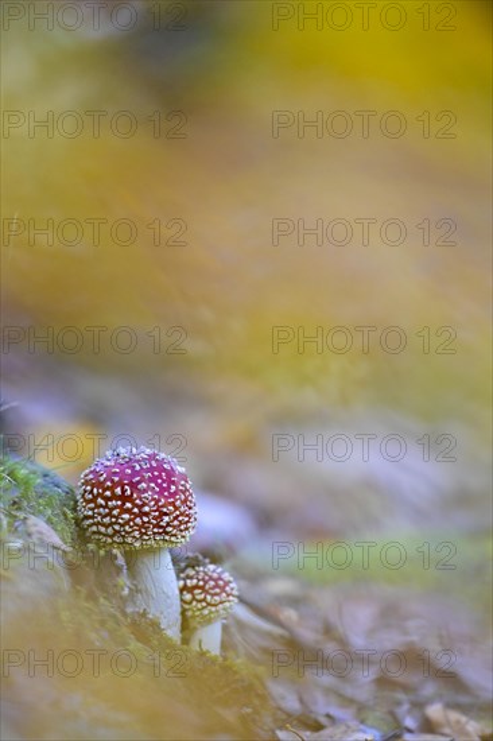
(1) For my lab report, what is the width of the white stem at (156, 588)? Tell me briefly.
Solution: It's about 25 mm across.
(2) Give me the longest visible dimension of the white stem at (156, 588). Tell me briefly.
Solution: I'd guess 52 mm.
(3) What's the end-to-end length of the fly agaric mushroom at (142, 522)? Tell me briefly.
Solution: I'd say 103 mm.
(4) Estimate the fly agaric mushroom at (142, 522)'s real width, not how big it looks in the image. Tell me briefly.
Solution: About 57 mm, judging by the image.
